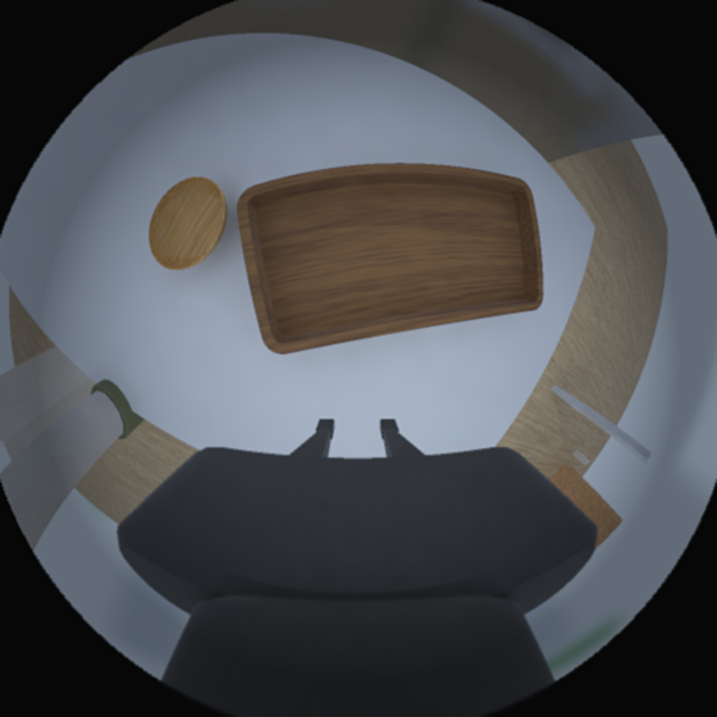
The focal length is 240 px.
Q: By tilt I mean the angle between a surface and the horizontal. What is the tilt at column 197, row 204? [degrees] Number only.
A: 0
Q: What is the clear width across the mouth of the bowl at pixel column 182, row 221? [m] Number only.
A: 0.084
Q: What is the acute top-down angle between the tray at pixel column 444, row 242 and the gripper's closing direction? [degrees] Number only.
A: 10
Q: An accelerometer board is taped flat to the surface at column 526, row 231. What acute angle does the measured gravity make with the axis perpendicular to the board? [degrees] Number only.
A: 89
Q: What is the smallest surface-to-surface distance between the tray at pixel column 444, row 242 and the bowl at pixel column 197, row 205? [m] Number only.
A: 0.013
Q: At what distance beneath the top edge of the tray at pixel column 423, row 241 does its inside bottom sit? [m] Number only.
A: 0.023
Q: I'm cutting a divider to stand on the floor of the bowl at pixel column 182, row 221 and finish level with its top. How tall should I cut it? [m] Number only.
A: 0.019
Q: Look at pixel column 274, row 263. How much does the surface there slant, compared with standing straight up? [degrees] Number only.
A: 90
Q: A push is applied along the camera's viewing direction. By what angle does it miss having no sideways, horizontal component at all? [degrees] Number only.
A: 20
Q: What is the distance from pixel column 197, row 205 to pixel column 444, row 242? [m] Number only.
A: 0.231
